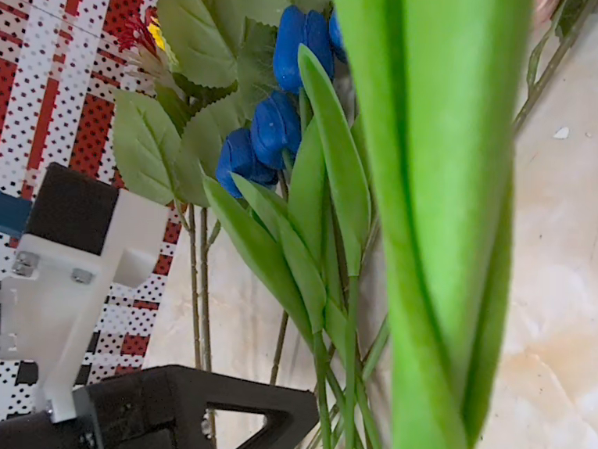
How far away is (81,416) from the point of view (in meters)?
0.200

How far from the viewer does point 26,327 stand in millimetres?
222

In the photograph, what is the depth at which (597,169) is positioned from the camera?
208 millimetres

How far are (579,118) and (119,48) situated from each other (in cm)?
39.9

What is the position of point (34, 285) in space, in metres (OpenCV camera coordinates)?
(-0.096, 0.024, 0.225)

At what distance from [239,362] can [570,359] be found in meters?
0.247

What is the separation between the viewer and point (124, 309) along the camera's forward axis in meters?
0.547

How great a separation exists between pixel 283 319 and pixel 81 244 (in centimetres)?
15.2

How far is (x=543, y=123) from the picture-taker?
0.234 metres

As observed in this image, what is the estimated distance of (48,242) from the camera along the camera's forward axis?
0.227 metres

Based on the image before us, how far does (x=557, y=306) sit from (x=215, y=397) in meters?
0.150

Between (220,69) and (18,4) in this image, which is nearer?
(220,69)

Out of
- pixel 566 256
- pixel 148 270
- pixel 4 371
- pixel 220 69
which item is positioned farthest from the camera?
pixel 4 371

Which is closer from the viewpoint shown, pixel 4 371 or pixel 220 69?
pixel 220 69

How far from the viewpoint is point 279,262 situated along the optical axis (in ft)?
1.031

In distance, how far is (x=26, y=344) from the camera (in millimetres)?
221

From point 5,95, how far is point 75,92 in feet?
0.154

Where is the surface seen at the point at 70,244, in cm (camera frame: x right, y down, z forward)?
(-8.4, 0.9, 23.0)

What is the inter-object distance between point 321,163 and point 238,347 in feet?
0.510

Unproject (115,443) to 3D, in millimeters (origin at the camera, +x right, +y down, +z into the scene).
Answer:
(-59, 69, 185)

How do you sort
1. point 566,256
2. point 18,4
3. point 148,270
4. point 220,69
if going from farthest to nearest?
point 18,4 → point 220,69 → point 148,270 → point 566,256

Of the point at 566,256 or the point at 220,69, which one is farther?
the point at 220,69

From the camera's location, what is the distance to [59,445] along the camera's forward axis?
0.198 m
